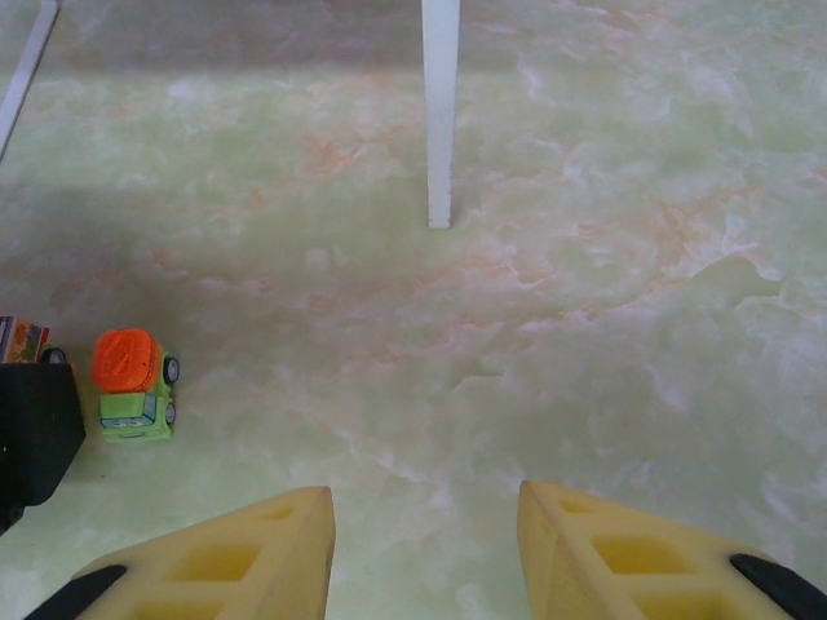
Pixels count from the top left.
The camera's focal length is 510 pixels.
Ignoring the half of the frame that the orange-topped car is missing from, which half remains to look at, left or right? left
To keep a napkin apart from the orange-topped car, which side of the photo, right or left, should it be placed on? right
